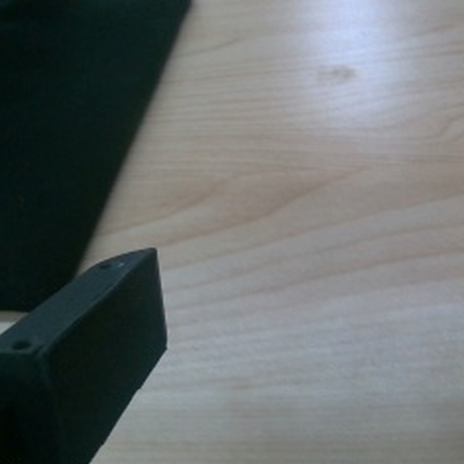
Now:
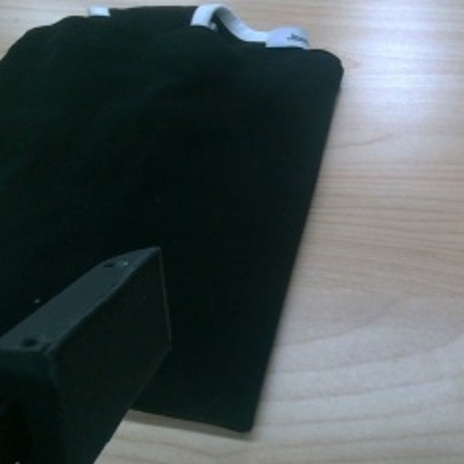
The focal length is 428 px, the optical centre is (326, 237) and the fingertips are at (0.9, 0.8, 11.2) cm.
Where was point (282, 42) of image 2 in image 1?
out of view
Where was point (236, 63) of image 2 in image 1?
out of view
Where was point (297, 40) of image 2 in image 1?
out of view
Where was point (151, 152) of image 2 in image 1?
out of view
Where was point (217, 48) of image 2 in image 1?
out of view
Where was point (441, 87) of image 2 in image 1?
out of view
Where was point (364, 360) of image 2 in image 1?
[191, 237]
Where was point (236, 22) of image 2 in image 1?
out of view
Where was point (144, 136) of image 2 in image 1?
out of view
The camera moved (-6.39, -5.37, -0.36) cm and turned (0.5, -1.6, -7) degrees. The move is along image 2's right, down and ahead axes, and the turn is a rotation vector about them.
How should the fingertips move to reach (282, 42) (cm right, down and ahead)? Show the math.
Same point in image 1: out of view, so can't triangulate
Depth by eye ≈ 26.4 cm
Right of the camera = (x − centre x) × depth ÷ focal length = (282 − 326) × 26.4 ÷ 428 = -2.7 cm
Down from the camera = (y − centre y) × depth ÷ focal length = (42 − 237) × 26.4 ÷ 428 = -12.0 cm
Offset = (right, down, depth) − fingertips = (-2.7, -12.0, 26.4) − (0.9, 0.8, 11.2) = (-3.6, -12.8, 15.2) cm
Is that point where the fingertips would close? no
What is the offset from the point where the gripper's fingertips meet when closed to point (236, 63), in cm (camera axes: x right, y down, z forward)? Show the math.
Same point in image 1: out of view, so can't triangulate
Depth by eye ≈ 24.7 cm
Right of the camera = (x − centre x) × depth ÷ focal length = (236 − 326) × 24.7 ÷ 428 = -5.2 cm
Down from the camera = (y − centre y) × depth ÷ focal length = (63 − 237) × 24.7 ÷ 428 = -10.0 cm
Offset = (right, down, depth) − fingertips = (-5.2, -10.0, 24.7) − (0.9, 0.8, 11.2) = (-6.1, -10.8, 13.5) cm
Is that point where the fingertips would close? no
